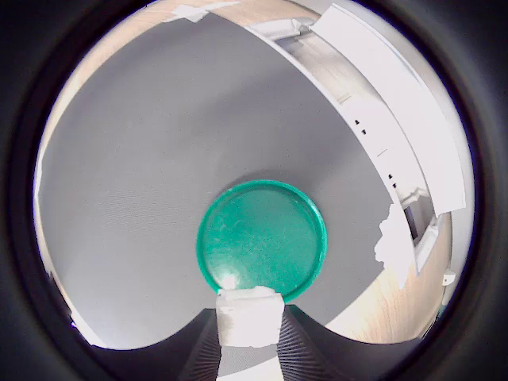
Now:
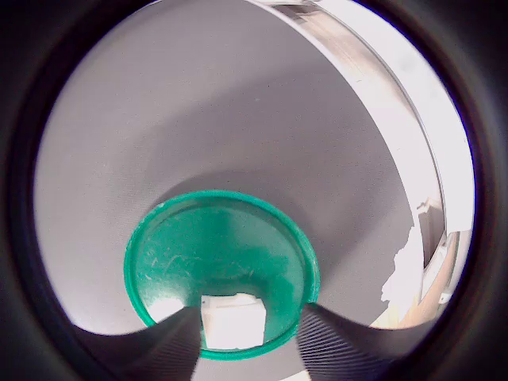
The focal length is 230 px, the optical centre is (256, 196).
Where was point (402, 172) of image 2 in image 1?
[378, 166]
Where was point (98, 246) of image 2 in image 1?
[169, 225]
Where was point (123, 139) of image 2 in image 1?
[194, 150]
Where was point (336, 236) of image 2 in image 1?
[333, 208]
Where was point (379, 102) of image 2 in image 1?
[362, 117]
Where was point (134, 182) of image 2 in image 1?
[206, 178]
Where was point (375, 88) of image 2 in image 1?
[359, 106]
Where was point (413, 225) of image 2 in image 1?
[392, 202]
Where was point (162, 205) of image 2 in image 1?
[230, 190]
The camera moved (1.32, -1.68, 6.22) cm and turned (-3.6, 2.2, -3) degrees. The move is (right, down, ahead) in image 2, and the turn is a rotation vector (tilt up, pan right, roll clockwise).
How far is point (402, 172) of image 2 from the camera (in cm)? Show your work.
Match in image 1: (378, 166)
Lens distortion: too large to triangulate
Depth ≈ 10.1 cm
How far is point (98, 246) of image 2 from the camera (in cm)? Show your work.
Match in image 1: (169, 225)
Lens distortion: too large to triangulate
Depth ≈ 7.4 cm
